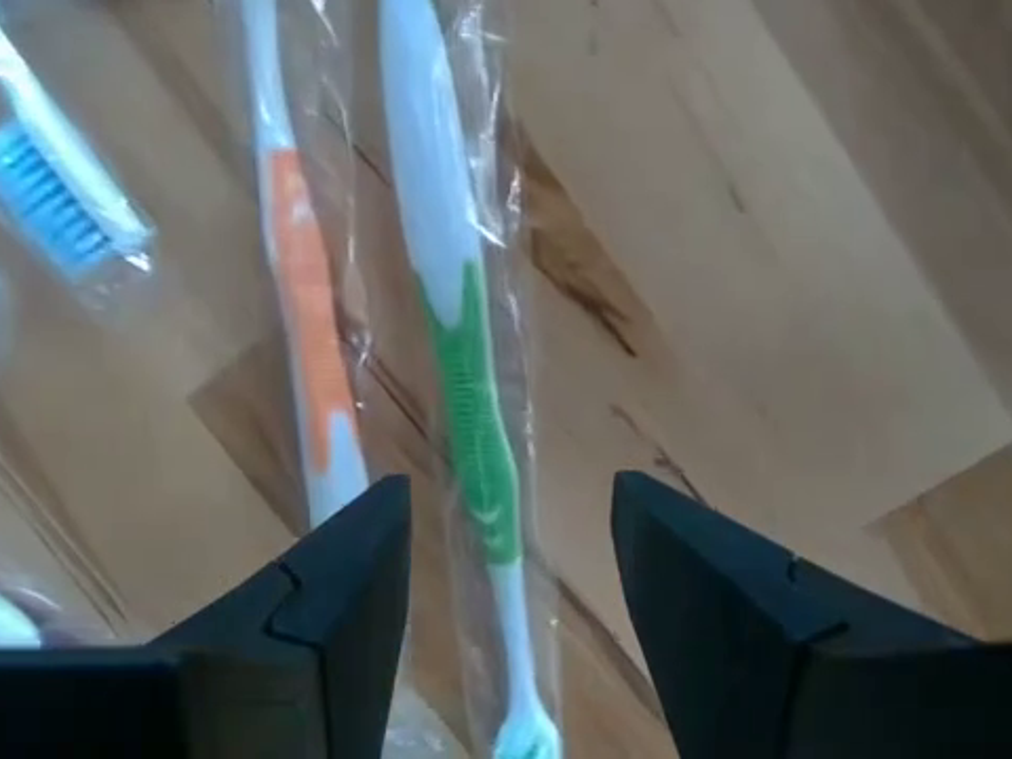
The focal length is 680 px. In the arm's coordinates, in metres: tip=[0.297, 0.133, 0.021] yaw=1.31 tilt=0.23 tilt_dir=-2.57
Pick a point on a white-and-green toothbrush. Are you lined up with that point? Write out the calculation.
White-and-green toothbrush: at (477, 401)
Going straight down, the gripper lands at: (535, 444)
Offset right in the picture ≈ -0.011 m
Offset up in the picture ≈ 0.010 m
Picture right, in the arm's axes = (cos(yaw), sin(yaw)) = (cos(1.31), sin(1.31)) = (0.258, 0.966)
Picture up, in the arm's axes = (-sin(yaw), cos(yaw)) = (-0.966, 0.258)
Move = offset right * picture right + offset up * picture up = -0.011 * (0.258, 0.966) + 0.010 * (-0.966, 0.258) = (-0.012, -0.008) m
New position = tip + move = (0.297, 0.133) + (-0.012, -0.008) = (0.285, 0.125) m
Distance to move = sqrt((-0.012)^2 + (-0.008)^2) = 0.014 m
Lined up (within 0.02 m)? 0.014 < 0.02, so yes
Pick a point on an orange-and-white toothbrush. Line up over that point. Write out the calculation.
Orange-and-white toothbrush: at (308, 317)
Going straight down, the gripper lands at: (535, 444)
Offset right in the picture ≈ -0.044 m
Offset up in the picture ≈ 0.025 m
Picture right, in the arm's axes = (cos(yaw), sin(yaw)) = (cos(1.31), sin(1.31)) = (0.258, 0.966)
Picture up, in the arm's axes = (-sin(yaw), cos(yaw)) = (-0.966, 0.258)
Move = offset right * picture right + offset up * picture up = -0.044 * (0.258, 0.966) + 0.025 * (-0.966, 0.258) = (-0.036, -0.036) m
New position = tip + move = (0.297, 0.133) + (-0.036, -0.036) = (0.261, 0.097) m
Distance to move = sqrt((-0.036)^2 + (-0.036)^2) = 0.051 m
Lined up already (within 0.02 m)? 0.051 >= 0.02, so no
